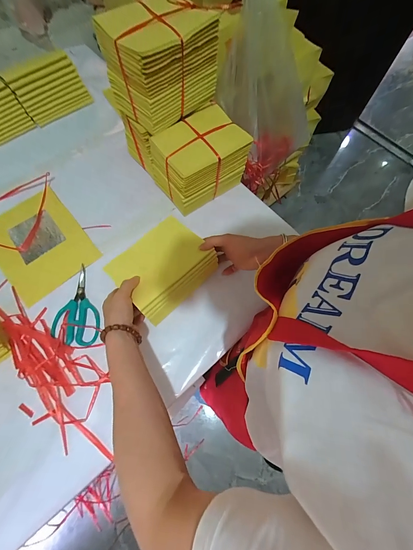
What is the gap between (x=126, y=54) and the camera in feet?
1.138

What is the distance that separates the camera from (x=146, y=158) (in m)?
0.529

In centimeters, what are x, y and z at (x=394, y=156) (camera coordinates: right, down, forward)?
(148.3, -94.2, 192.8)

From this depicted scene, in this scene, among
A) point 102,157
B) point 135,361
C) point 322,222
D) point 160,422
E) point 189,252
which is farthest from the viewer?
point 322,222

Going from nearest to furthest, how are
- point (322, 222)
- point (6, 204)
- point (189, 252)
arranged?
point (189, 252) < point (6, 204) < point (322, 222)

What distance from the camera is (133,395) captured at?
1.002 feet

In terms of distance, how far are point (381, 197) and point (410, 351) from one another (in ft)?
6.636

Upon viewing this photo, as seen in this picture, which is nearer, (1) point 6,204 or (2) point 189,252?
(2) point 189,252

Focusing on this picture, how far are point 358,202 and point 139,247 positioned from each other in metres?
1.817

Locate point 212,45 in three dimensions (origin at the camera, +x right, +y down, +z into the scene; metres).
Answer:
(0.011, -0.388, 0.402)

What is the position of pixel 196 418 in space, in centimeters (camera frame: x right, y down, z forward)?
(-4.6, 67.5, 122.5)

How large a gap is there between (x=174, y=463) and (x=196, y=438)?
108.0cm

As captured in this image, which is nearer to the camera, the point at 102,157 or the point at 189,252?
the point at 189,252

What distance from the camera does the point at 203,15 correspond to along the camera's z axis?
1.219ft

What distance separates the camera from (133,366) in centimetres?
33.0

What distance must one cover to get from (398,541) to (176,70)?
1.758ft

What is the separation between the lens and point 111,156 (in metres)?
0.629

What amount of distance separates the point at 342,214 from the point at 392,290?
5.764 feet

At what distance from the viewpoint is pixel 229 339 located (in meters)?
0.474

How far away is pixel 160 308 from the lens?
42.0 cm

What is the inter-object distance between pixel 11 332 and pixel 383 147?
2.590 meters

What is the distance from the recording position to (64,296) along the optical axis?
0.485 meters

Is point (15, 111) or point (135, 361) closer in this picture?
point (135, 361)
